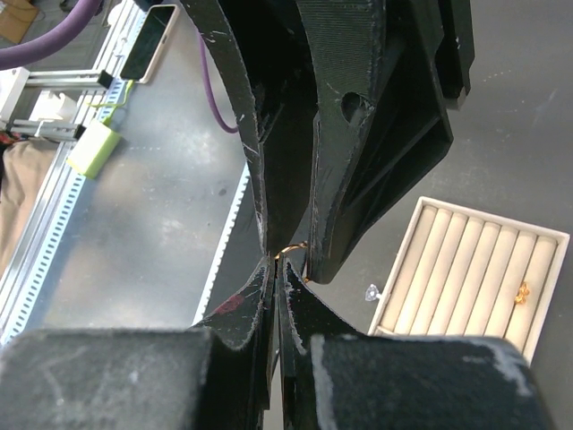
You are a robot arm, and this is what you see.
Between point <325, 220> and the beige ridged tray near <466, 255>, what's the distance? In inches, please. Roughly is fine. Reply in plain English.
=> Going straight from point <325, 220> to the beige ridged tray near <466, 255> covers 11in.
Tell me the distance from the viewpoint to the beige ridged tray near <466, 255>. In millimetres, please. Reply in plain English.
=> The beige ridged tray near <466, 255> sits 344mm from the camera.
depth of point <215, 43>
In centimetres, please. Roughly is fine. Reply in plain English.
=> The camera sees point <215, 43> at a depth of 11cm.
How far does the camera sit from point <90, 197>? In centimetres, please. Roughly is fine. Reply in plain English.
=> Measured from the camera, point <90, 197> is 62cm away.
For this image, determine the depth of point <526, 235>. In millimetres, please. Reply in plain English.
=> Measured from the camera, point <526, 235> is 328mm away.
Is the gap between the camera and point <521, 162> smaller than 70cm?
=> Yes
